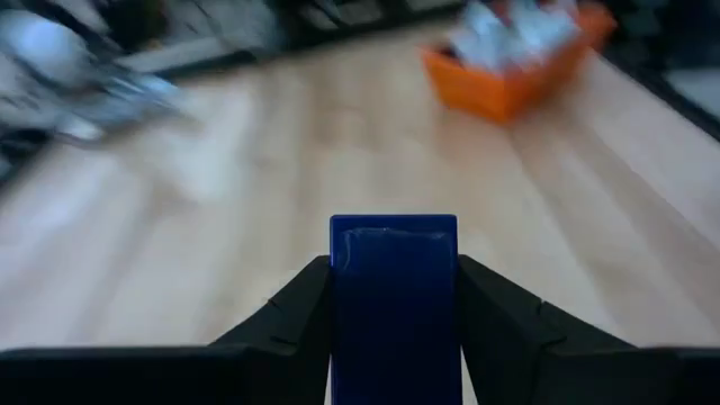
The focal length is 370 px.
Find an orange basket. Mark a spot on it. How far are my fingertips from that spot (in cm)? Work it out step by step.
Where the fingertips would meet: at (397, 269), depth: about 11.0 cm
Orange basket: at (493, 96), depth: about 31.7 cm
Forward = object depth - fingertip depth = 31.7 - 11.0 = 20.7 cm
Right of the fingertips: about 10.3 cm
Down from the fingertips: about -11.4 cm
Total distance = sqrt(forward^2 + right^2 + down^2) = sqrt(20.7^2 + 10.3^2 + (-11.4)^2) = 25.8 cm
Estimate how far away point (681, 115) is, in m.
0.301
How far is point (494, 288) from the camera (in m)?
0.082
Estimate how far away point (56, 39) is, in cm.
44.4
